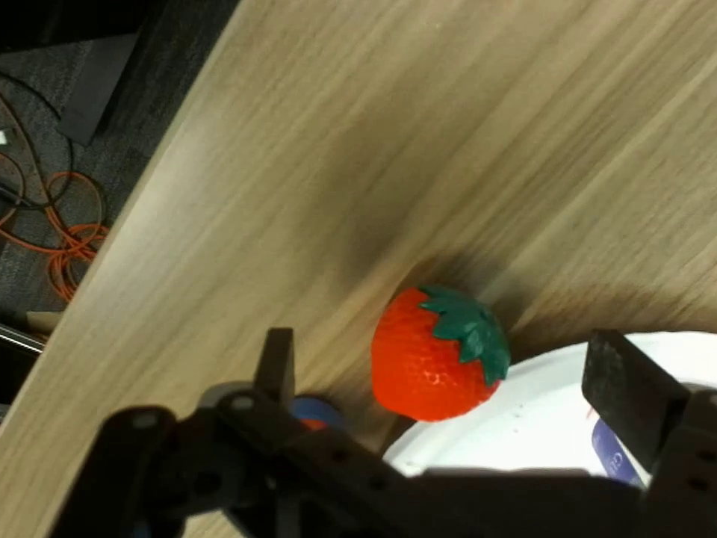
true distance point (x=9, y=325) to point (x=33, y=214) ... 0.33 m
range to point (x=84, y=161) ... 1.24 m
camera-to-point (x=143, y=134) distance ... 1.23 m
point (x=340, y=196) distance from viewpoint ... 0.19 m
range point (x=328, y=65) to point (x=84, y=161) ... 1.26 m
